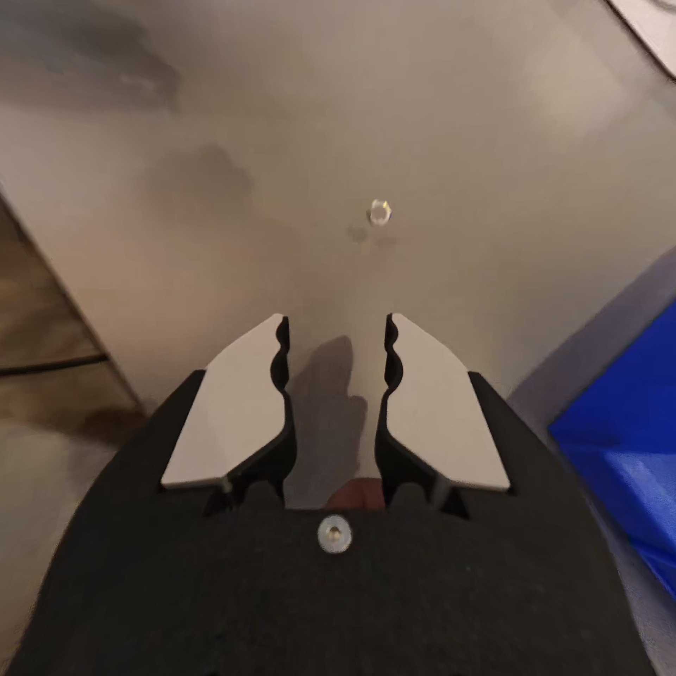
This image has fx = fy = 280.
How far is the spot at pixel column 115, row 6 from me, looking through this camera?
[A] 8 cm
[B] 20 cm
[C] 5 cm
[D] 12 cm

B

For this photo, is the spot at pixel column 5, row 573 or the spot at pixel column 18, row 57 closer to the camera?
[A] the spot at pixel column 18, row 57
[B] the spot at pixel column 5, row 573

B

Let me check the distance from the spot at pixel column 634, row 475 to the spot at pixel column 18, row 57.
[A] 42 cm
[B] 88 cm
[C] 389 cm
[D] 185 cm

A

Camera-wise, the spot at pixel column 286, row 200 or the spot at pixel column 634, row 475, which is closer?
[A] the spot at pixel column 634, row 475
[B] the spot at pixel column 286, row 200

A

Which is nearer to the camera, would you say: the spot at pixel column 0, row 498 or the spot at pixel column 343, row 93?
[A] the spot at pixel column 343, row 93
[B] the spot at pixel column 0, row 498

B

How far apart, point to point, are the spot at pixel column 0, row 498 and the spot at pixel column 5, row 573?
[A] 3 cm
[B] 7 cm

A

